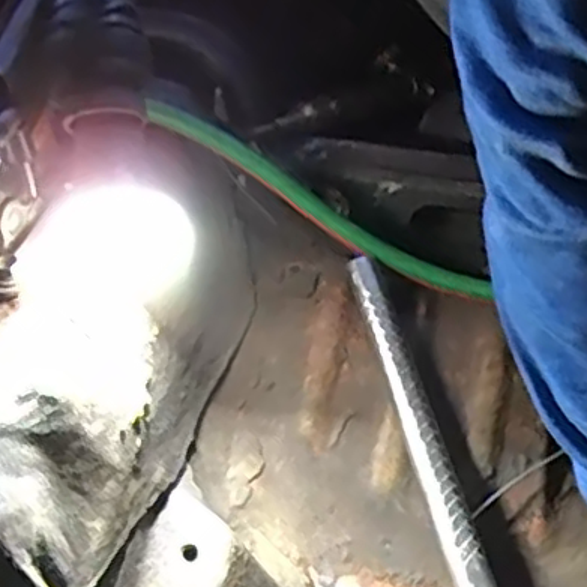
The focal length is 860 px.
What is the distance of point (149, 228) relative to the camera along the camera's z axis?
434 millimetres

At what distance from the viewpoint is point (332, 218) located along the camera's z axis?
0.59 meters

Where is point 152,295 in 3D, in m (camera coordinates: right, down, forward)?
(-0.078, 0.001, 0.469)

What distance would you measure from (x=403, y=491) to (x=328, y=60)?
41.9 cm

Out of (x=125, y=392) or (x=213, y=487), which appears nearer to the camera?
(x=125, y=392)

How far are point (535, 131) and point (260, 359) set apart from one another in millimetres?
296

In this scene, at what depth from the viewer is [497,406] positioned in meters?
0.55

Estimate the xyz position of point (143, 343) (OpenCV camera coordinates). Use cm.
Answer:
(-8.1, 2.7, 45.9)

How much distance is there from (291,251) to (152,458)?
221 millimetres

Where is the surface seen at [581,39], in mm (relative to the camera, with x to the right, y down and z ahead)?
(93, -82, 287)

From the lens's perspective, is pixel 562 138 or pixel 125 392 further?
pixel 125 392

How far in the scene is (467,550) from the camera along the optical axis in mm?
488

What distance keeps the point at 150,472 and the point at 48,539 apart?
0.09 m

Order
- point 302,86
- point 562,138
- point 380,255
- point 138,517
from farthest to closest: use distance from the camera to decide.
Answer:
point 302,86 > point 380,255 > point 138,517 > point 562,138

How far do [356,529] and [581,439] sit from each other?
183 mm

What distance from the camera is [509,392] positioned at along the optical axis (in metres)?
0.56

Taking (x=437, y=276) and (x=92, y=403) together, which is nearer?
(x=92, y=403)

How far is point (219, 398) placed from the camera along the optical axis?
1.806 feet

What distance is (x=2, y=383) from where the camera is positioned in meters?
0.37

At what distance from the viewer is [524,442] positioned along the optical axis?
1.799 feet

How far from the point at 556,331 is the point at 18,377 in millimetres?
233

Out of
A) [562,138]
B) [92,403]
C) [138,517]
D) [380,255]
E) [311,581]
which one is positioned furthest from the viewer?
[380,255]

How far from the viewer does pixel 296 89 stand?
2.499ft
